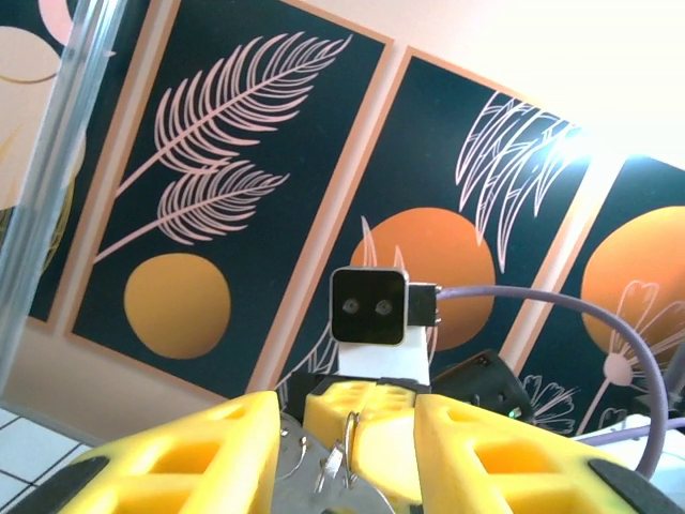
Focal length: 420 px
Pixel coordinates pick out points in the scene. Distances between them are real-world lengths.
How far from point <398, 251> is point <285, 267>? Round it.
approximately 0.18 meters
In this picture, how far from the camera is point <285, 267>? Round it.
approximately 0.67 meters
Compute the depth of point <398, 251> in camera coordinates. Round it.
approximately 0.66 meters
